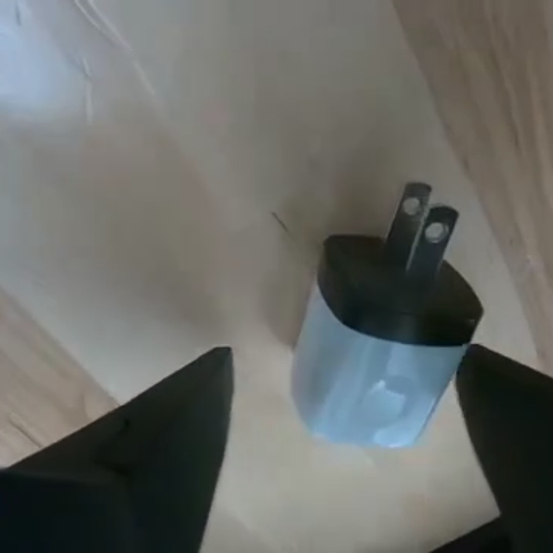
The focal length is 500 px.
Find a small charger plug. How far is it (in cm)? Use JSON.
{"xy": [378, 352], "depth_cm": 9.2}
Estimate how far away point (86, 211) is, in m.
0.095
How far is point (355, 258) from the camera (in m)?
0.101
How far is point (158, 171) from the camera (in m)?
0.095
